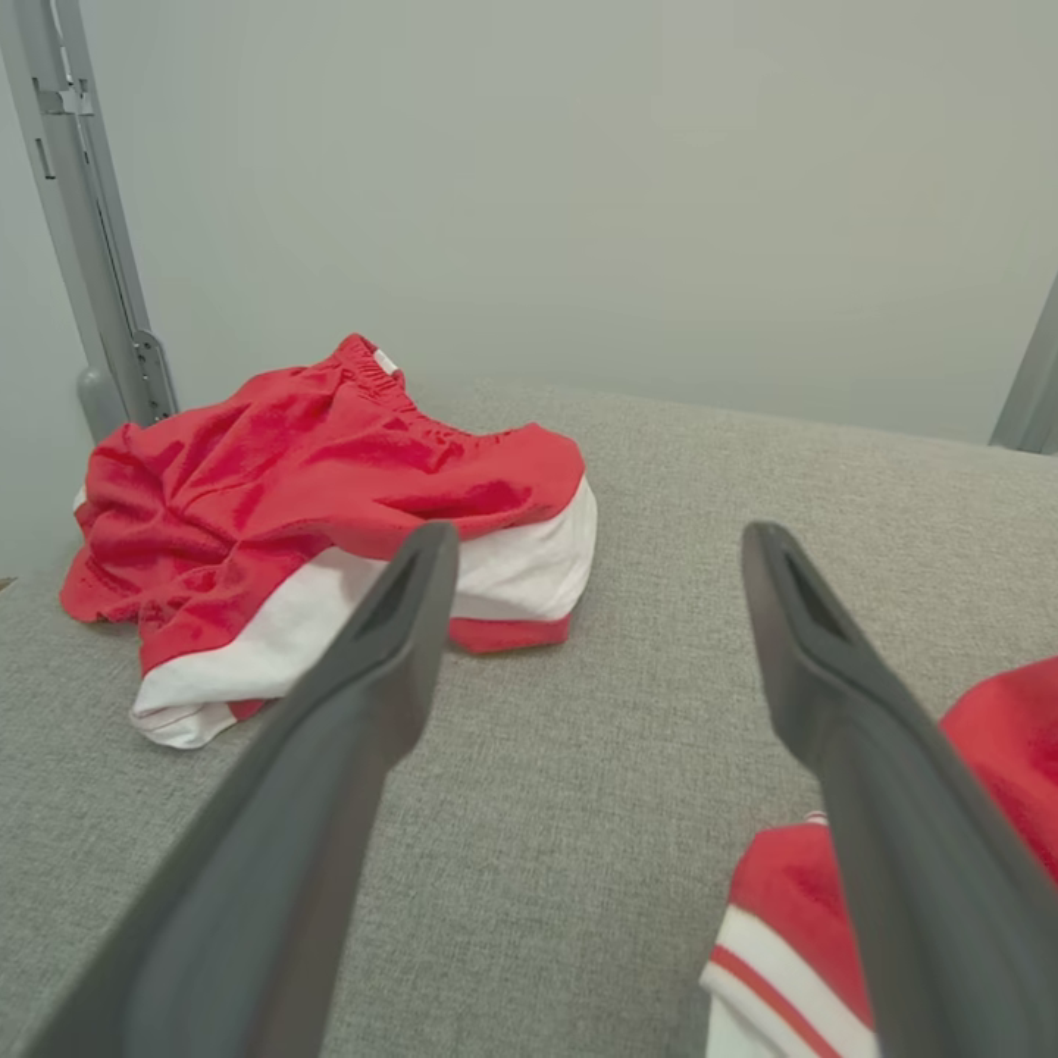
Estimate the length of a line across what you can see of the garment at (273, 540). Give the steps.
Physical span ≈ 21.8 cm
Endpoints: (63, 602), (579, 452)
Span in the image = √((579 − 63)² + (602 − 452)²) = 537 px
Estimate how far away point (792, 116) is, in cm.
61.5
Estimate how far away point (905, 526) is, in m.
0.34
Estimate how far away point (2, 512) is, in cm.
63.3
